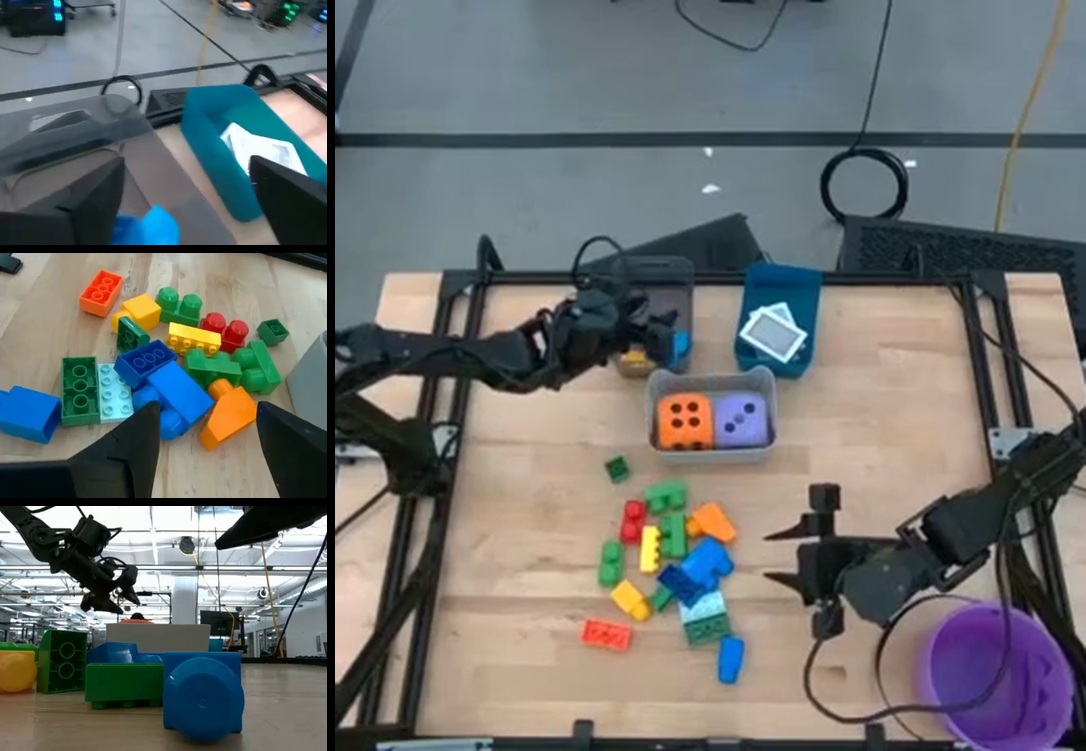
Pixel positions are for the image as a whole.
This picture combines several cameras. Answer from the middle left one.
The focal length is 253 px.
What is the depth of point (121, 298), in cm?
34.7
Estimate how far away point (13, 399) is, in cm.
20.2
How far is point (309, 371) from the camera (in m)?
0.292
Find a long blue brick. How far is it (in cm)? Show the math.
Position in the image: (18, 412)
Opposite edges: (11, 435), (24, 387)
Size in the image = √((24 - 11)² + (435 - 387)²) = 50 px
Actual size ≈ 4.1 cm
Depth = focal length × actual size / size in the image = 253 × 4.1 / 50 = 20.7 cm
